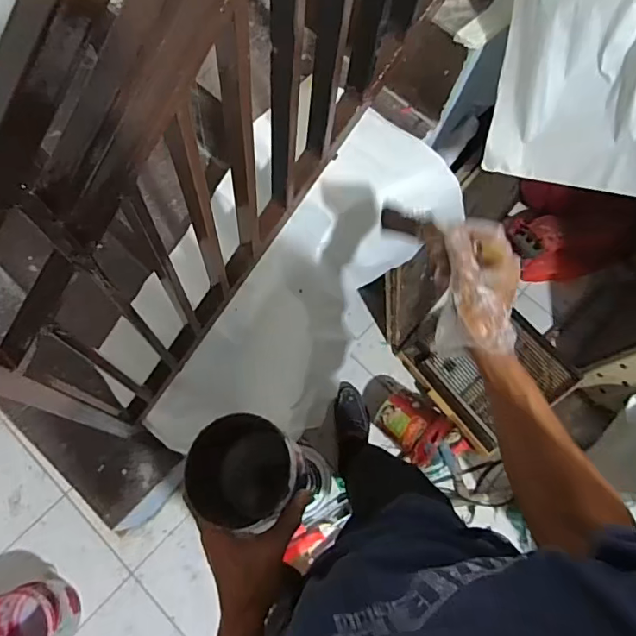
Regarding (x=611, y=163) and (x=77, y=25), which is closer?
(x=77, y=25)

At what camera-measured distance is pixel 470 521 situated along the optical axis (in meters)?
1.479

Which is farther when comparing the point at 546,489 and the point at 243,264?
the point at 243,264

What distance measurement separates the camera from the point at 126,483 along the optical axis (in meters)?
1.218

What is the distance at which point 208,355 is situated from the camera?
102.0cm

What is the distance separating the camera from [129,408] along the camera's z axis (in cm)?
100.4

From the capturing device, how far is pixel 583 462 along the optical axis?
491 millimetres

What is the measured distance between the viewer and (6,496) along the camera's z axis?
1.374 m

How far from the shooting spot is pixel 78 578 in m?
1.322

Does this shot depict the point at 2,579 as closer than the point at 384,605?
No

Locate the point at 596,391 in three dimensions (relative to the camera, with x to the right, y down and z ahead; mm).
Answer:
(859, 227, 1539)

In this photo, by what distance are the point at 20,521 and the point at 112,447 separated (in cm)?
44.0

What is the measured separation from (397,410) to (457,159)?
0.706 meters

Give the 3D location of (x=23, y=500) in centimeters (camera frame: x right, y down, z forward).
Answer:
(-86.3, 53.6, 138.2)

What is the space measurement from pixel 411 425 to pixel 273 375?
1.748 ft

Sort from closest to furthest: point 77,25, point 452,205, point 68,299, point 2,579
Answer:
point 77,25 → point 452,205 → point 68,299 → point 2,579

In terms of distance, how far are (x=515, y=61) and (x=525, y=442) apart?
1.853 ft

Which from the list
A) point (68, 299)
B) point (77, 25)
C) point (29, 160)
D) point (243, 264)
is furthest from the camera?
point (68, 299)

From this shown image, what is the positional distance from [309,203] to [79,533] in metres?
1.164

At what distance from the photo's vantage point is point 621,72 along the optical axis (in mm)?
652

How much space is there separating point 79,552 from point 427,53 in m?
1.501

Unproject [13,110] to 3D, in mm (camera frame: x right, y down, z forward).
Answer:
(-215, -146, 330)

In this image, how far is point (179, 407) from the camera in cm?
106.2
